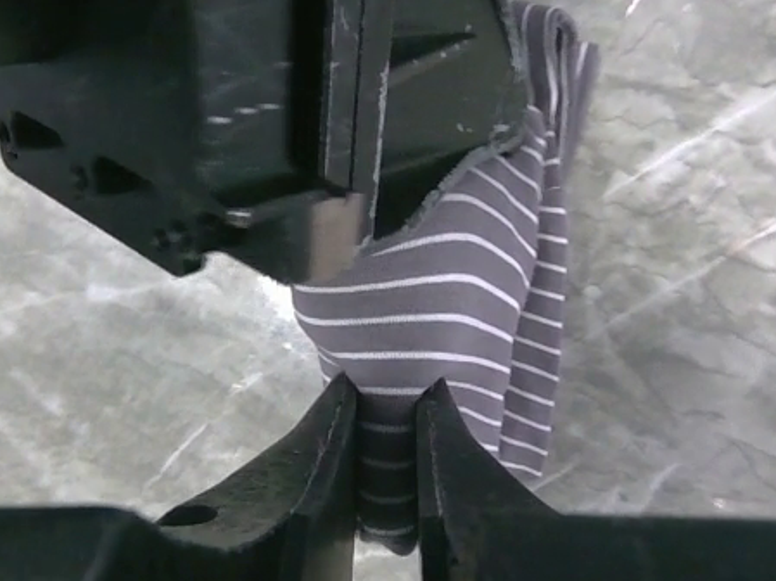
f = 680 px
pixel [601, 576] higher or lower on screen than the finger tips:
lower
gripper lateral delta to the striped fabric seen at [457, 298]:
0.5 in to the right
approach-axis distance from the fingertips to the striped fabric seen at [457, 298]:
0.3 in
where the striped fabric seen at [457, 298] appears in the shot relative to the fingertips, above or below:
above
